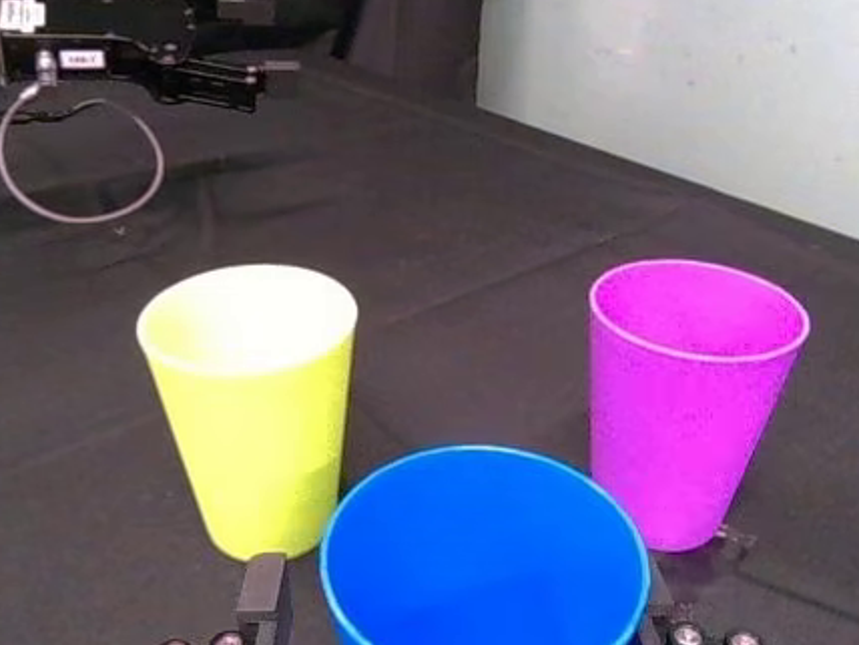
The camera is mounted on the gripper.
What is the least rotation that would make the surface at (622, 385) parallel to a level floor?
82 deg.

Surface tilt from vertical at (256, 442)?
9 deg.

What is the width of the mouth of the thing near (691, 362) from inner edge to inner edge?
63 mm.

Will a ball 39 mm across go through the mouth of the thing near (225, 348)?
Yes.

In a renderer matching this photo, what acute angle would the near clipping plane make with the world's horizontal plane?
59 deg.

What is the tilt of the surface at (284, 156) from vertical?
90 deg.

